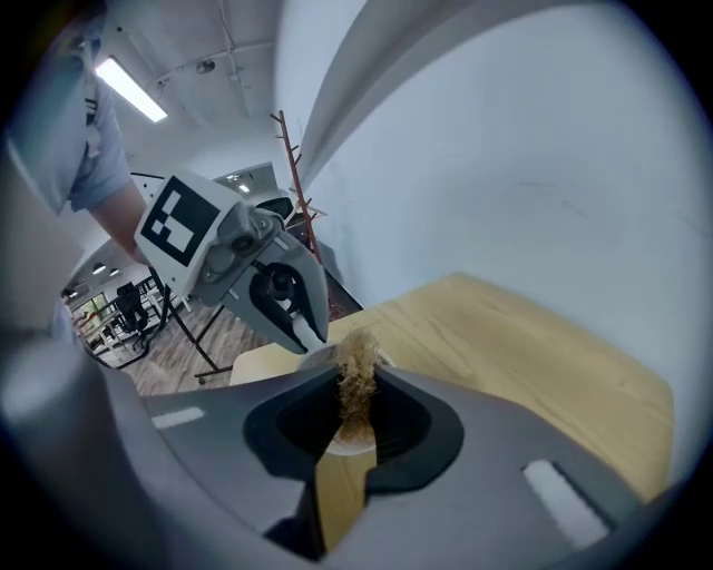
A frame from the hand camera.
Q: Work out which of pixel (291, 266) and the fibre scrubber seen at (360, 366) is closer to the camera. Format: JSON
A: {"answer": "fibre scrubber seen at (360, 366)"}
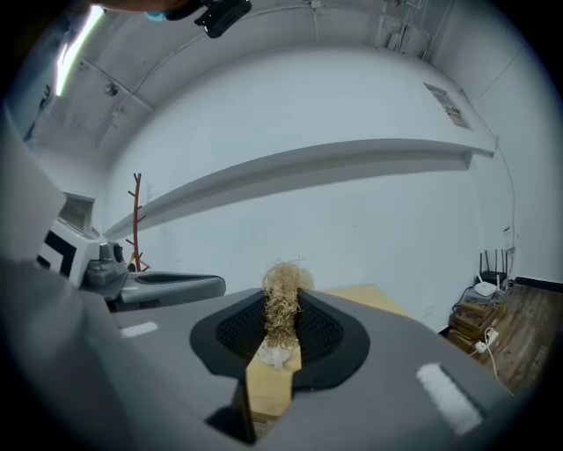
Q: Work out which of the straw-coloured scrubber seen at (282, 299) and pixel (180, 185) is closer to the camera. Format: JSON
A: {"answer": "straw-coloured scrubber seen at (282, 299)"}
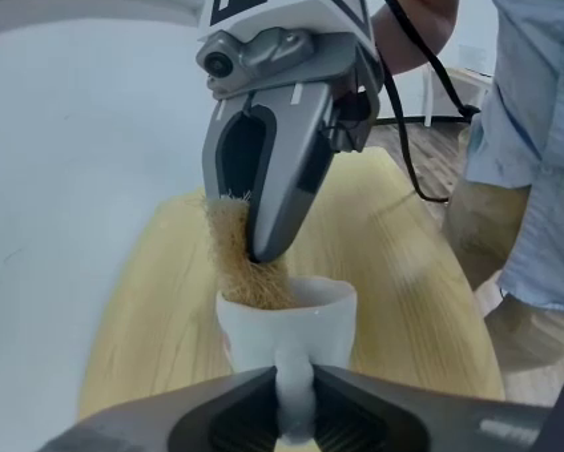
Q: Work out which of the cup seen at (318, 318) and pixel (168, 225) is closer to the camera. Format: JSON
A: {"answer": "cup seen at (318, 318)"}
